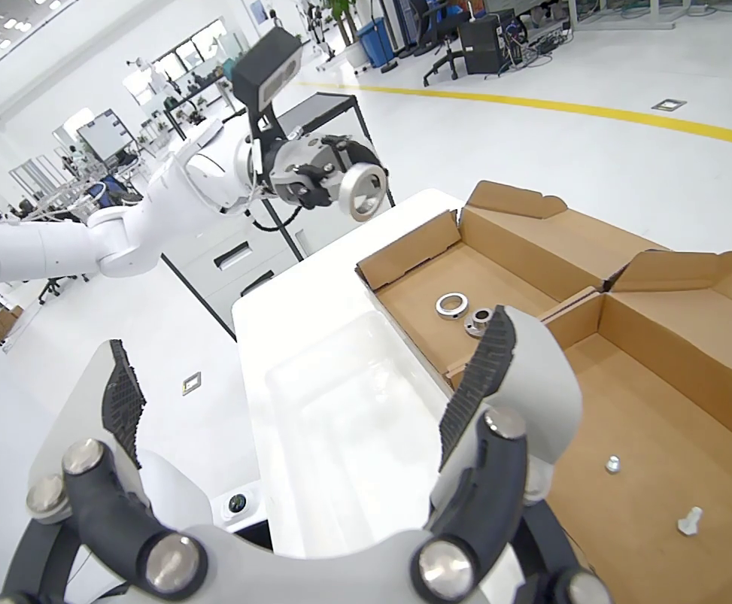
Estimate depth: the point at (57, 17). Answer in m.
4.19
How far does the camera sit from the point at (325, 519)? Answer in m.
0.43
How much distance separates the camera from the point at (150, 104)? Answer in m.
5.05
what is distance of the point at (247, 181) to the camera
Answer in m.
0.41
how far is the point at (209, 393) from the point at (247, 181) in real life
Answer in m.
1.47
